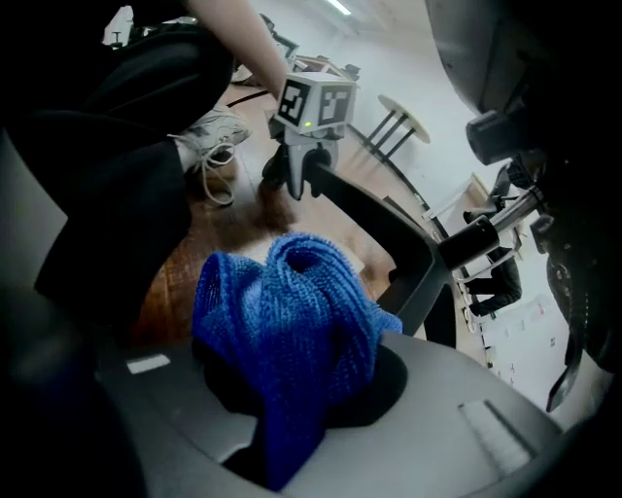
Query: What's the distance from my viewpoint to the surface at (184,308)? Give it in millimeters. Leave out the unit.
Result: 130
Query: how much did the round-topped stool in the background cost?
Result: Can't tell from the photo.
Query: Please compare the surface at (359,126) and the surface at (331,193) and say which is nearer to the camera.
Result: surface at (331,193)
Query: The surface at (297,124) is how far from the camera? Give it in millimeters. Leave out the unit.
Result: 144
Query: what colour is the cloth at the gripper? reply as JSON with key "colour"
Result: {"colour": "blue"}
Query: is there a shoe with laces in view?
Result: Yes, there's a light-coloured shoe with laces on the left.
